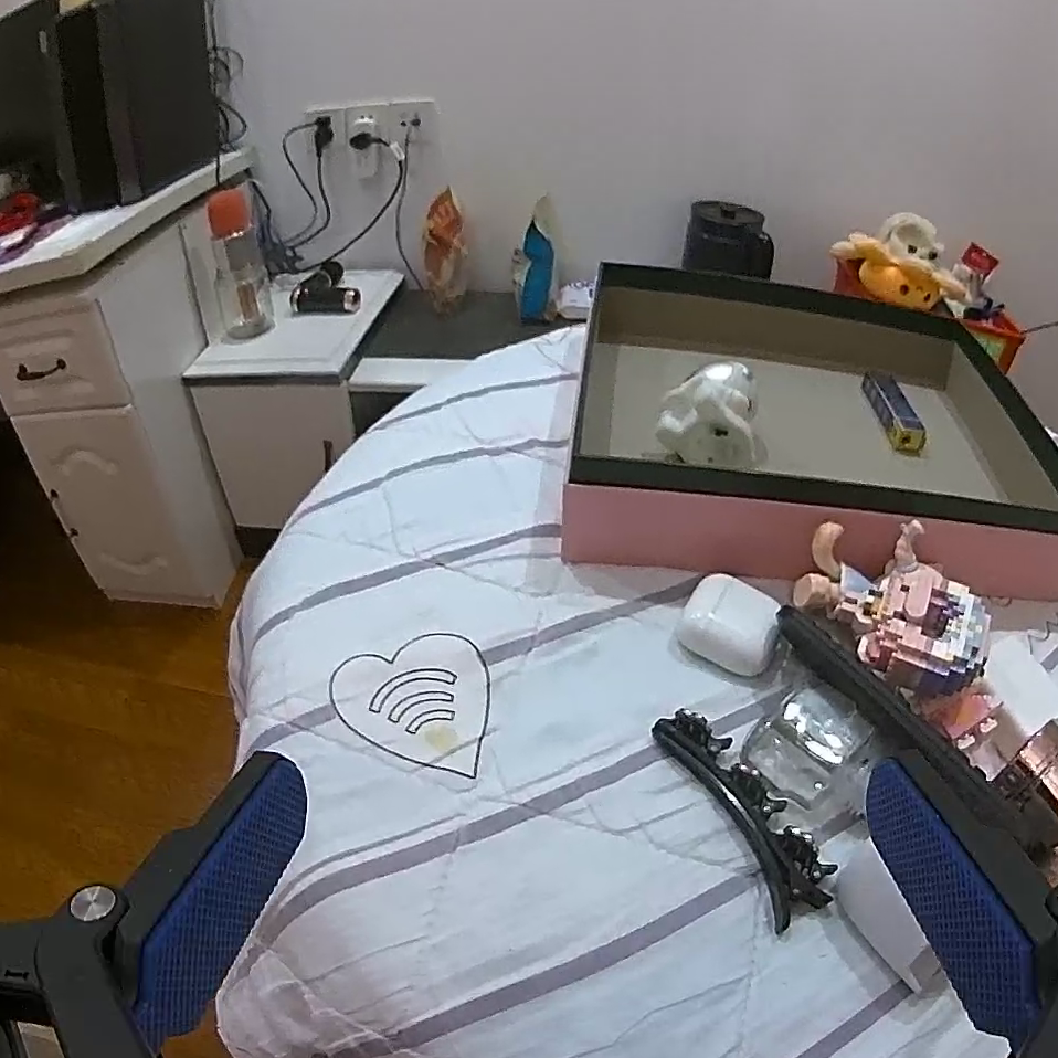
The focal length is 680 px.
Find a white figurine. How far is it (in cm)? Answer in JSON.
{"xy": [704, 424], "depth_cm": 34.1}
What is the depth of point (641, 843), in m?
0.222
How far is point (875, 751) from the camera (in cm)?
23.3
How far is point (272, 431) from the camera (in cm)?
104.8
